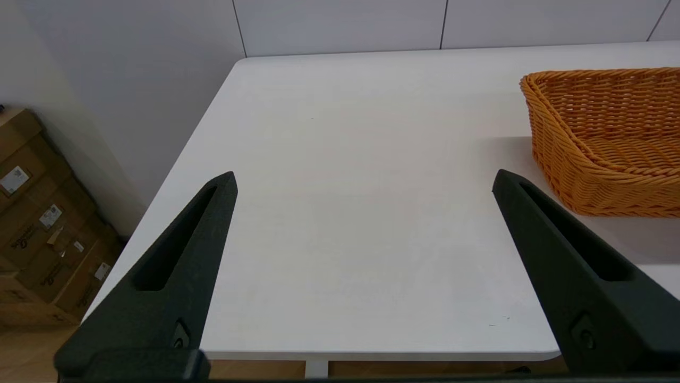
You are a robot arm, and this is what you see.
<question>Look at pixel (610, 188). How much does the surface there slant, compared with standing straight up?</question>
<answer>~31 deg</answer>
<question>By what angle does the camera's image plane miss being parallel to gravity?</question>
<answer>~43 deg</answer>
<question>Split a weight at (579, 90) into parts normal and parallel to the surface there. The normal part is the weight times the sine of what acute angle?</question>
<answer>~10 deg</answer>
